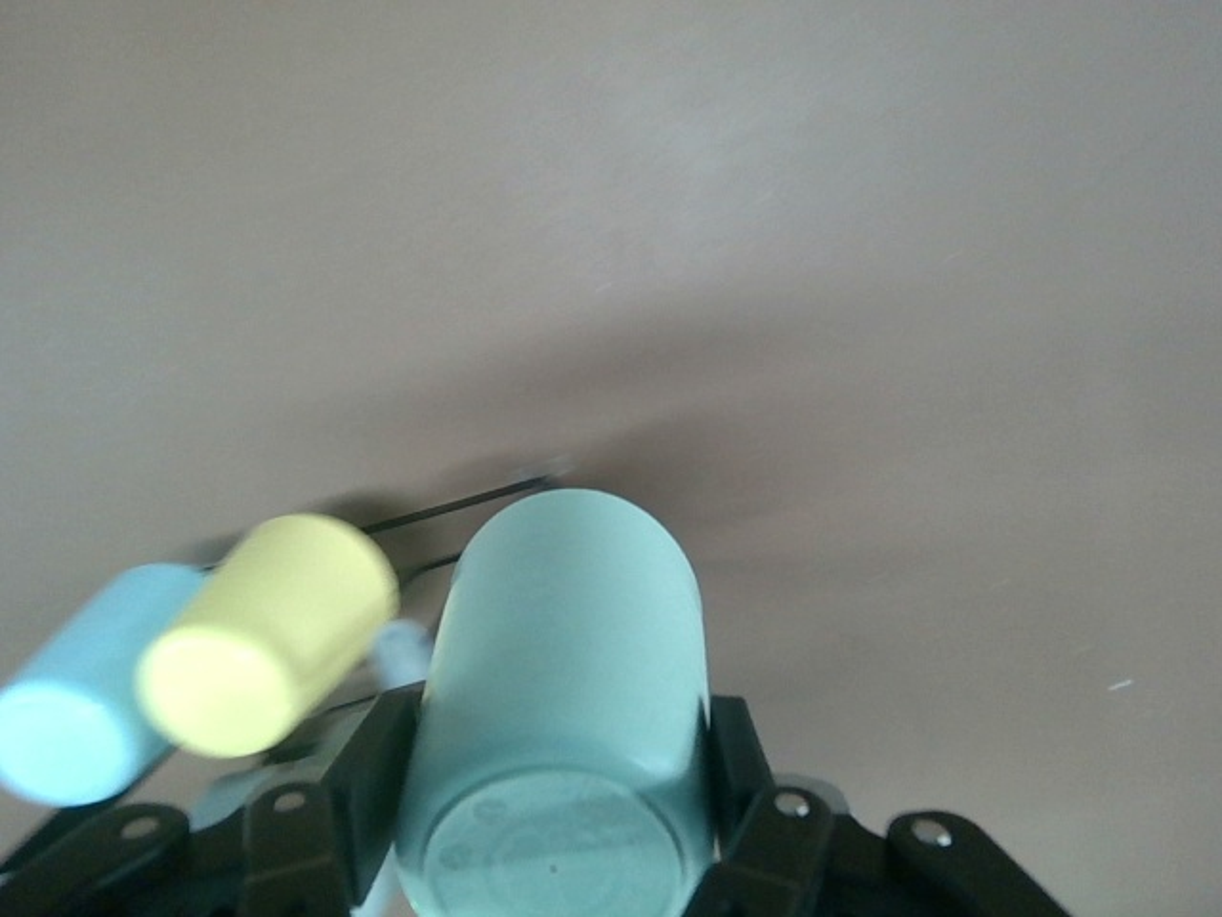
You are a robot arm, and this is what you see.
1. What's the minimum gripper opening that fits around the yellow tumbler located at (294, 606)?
approximately 6.4 centimetres
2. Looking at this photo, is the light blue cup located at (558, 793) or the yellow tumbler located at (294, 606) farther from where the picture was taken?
the yellow tumbler
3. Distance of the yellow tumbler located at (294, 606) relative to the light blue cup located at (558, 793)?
approximately 20.1 centimetres
